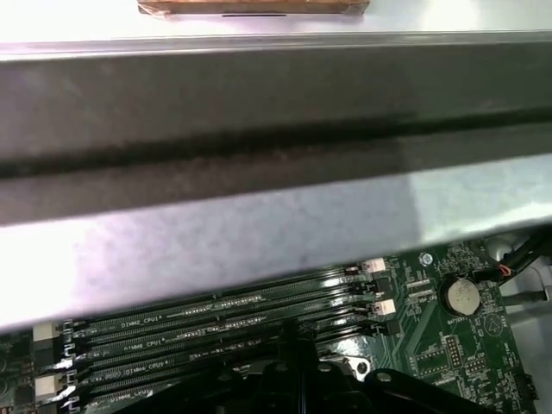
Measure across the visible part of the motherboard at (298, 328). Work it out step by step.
Real size ~ 24.3 cm
Opposite edges: (34, 328), (510, 328)
Apparent size = 510 - 34 = 476 px
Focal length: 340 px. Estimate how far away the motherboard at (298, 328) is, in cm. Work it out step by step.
Depth = focal length * real size / apparent size = 340 * 24.3 / 476 = 17.4 cm
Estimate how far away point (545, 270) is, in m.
0.23
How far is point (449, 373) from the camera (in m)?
0.18
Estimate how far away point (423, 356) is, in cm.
18.3
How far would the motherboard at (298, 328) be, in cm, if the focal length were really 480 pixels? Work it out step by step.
Depth = focal length * real size / apparent size = 480 * 24.3 / 476 = 24.5 cm
